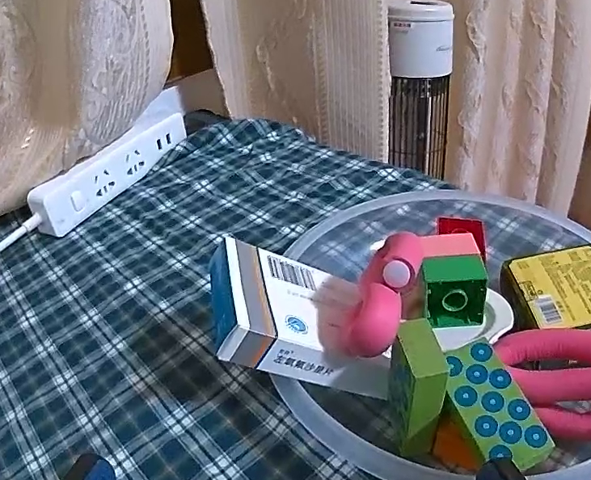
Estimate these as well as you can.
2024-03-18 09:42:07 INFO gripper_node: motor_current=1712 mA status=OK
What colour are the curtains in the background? The curtains are beige.
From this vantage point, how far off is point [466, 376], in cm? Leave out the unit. 19.4
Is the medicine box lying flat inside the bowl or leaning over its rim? It is leaning over the rim of the bowl.
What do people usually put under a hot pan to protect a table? A trivet or heat mat
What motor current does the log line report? The log line reports a motor current of 1712 mA.
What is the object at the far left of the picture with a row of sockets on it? It is a white power strip.
